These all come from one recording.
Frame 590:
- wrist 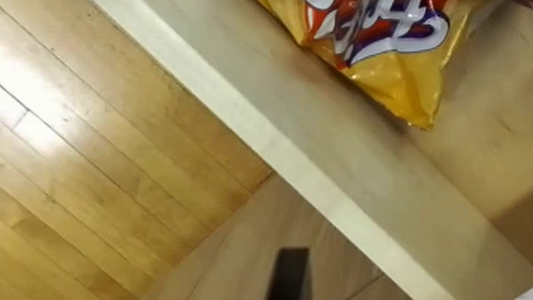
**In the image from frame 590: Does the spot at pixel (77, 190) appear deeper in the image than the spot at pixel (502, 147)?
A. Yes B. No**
A

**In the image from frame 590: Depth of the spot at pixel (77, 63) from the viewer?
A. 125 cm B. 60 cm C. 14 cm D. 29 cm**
A

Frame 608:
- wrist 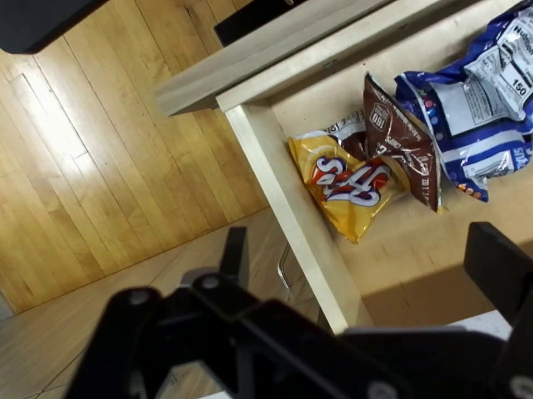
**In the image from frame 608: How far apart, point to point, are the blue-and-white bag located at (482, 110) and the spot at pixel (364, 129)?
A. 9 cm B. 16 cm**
A

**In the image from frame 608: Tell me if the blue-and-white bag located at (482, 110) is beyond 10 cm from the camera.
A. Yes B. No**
A

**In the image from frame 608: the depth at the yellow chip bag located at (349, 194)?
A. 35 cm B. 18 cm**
A

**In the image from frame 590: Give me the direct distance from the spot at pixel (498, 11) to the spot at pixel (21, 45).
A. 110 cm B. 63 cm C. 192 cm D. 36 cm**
A

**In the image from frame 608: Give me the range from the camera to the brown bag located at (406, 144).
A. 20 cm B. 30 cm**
B

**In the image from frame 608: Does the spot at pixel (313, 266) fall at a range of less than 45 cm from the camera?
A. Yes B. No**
A

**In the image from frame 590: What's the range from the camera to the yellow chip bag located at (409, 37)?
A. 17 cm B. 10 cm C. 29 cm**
C

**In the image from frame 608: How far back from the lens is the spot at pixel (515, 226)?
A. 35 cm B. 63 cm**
A

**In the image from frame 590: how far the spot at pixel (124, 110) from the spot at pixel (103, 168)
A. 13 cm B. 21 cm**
A

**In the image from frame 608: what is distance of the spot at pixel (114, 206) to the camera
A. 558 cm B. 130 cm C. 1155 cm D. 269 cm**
B

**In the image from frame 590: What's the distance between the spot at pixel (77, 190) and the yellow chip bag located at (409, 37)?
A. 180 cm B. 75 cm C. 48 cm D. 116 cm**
D

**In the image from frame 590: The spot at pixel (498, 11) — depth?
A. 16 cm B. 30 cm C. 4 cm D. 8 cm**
B

